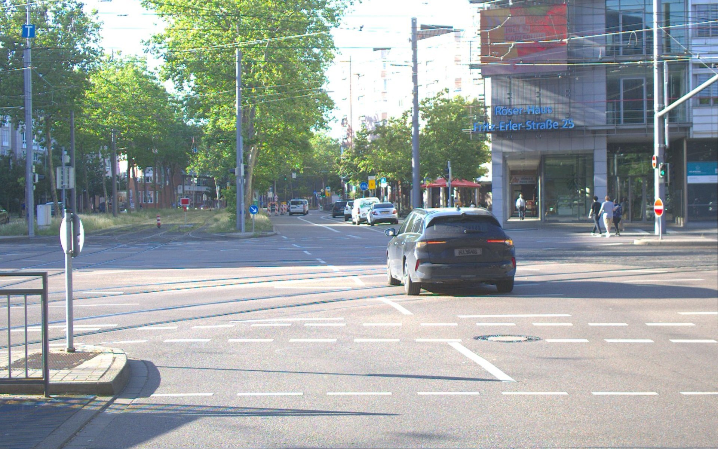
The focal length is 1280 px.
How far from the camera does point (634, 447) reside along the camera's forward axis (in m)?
8.08

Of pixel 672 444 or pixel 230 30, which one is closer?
pixel 672 444

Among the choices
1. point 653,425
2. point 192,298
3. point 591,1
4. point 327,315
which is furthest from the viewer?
point 591,1

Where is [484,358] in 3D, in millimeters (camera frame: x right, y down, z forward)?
(1271, 1366, 12745)

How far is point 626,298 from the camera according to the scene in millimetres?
19651

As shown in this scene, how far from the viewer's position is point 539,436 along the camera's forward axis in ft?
27.9

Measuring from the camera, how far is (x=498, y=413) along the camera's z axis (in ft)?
30.8

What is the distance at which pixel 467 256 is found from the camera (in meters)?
19.7

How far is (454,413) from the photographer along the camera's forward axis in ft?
30.7

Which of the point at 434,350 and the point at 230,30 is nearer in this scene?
the point at 434,350

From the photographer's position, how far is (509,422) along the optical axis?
8960 millimetres

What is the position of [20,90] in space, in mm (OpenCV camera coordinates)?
(-18240, -6989, 69555)

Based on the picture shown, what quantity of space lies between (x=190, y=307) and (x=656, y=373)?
373 inches

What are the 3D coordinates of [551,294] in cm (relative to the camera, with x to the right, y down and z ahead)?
(314, 119, 2067)

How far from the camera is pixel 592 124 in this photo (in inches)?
2473

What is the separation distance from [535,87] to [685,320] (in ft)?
159

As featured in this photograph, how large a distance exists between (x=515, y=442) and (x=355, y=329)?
24.4 ft

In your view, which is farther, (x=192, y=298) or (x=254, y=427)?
(x=192, y=298)

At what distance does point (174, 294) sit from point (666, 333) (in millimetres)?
9276

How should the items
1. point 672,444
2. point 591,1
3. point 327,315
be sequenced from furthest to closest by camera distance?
point 591,1 → point 327,315 → point 672,444

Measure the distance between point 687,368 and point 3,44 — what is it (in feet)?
214

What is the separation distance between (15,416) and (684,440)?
4.64m

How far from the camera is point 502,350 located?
526 inches
